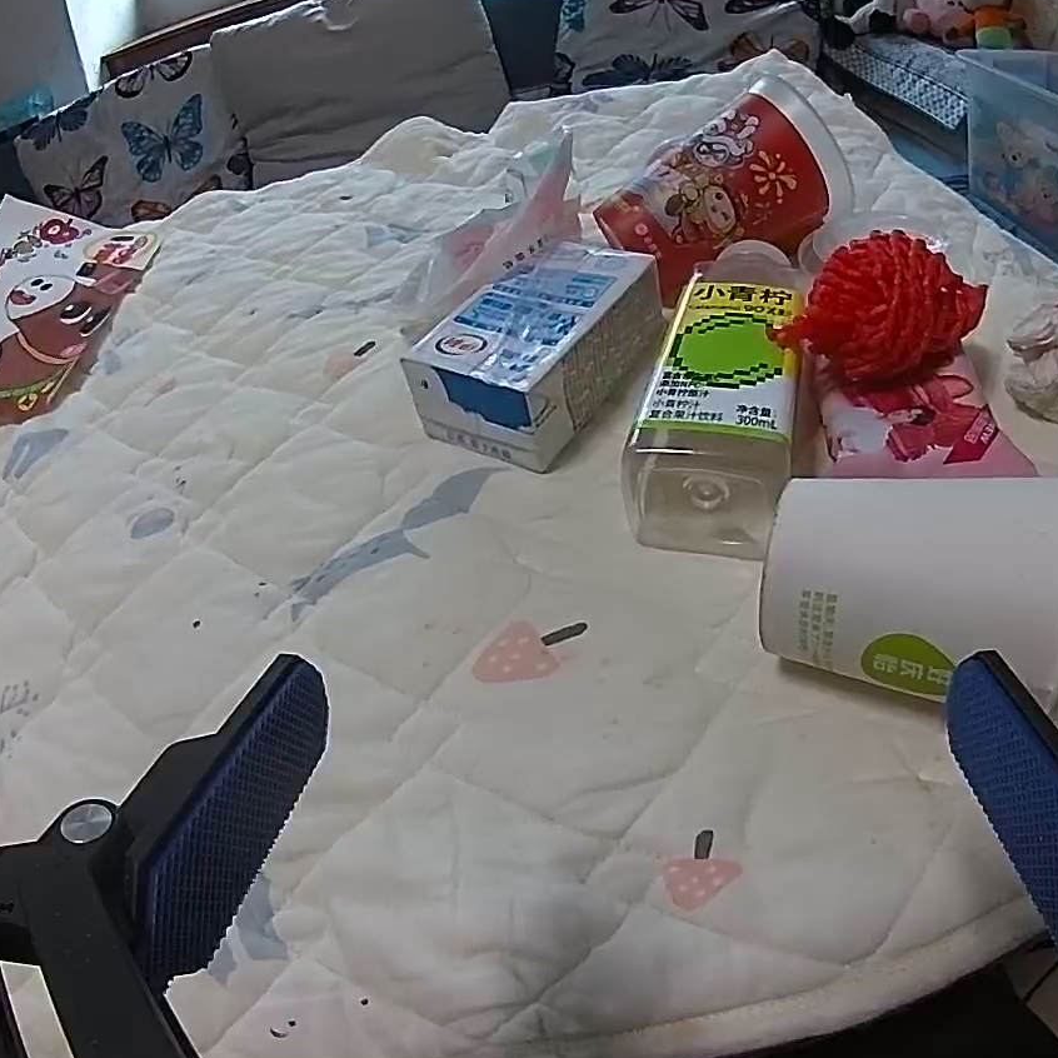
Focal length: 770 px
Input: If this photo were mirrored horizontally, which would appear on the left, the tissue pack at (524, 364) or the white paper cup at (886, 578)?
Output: the white paper cup
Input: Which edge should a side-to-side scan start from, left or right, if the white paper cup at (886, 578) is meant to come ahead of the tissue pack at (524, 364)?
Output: right
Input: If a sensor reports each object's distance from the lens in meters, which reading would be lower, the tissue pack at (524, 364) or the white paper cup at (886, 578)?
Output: the white paper cup
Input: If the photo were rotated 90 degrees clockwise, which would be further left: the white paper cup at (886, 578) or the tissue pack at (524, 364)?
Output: the white paper cup
